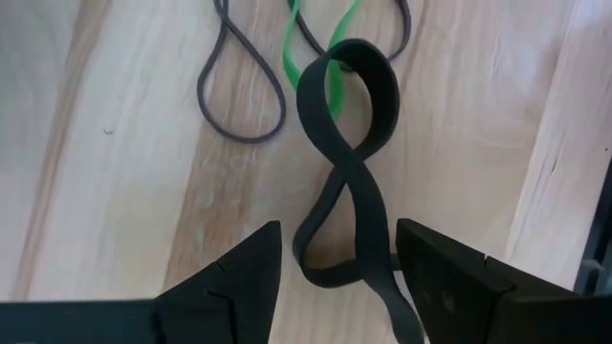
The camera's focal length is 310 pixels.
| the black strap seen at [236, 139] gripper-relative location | 37 mm left, 29 mm up, 15 mm forward |
